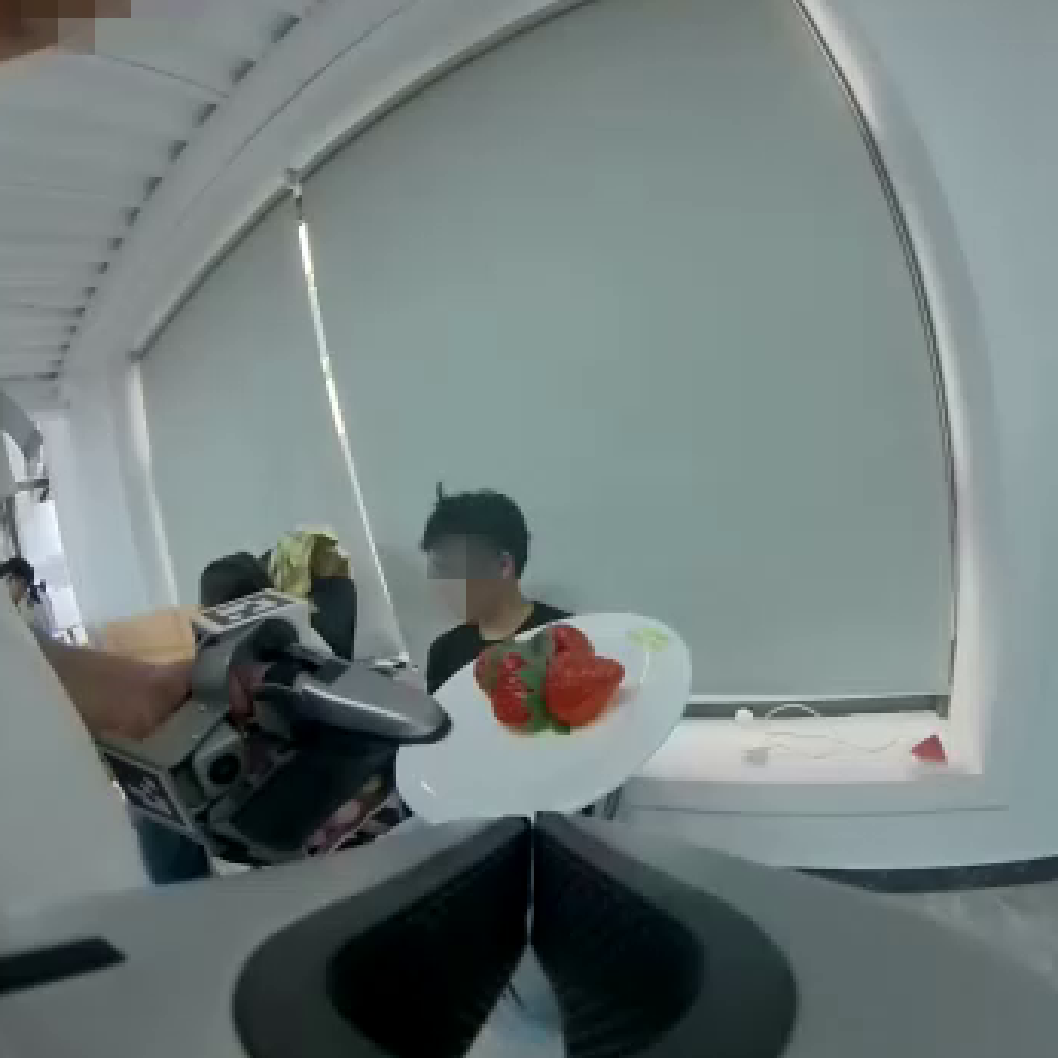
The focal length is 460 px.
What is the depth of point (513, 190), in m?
0.839
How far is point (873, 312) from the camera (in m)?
0.670
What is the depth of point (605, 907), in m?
0.079
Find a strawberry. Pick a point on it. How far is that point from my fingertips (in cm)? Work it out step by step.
Where the fingertips would meet: at (520, 812), depth ≈ 10.7 cm
Strawberry: at (583, 681), depth ≈ 20.7 cm
Ahead = object depth − fingertip depth = 20.7 − 10.7 = 10.0 cm
Right of the fingertips ≈ 2.3 cm
Down from the fingertips ≈ -1.4 cm
Straight-line distance = √(ahead² + right² + down²) = √(10.0² + 2.3² + (-1.4)²) = 10.4 cm
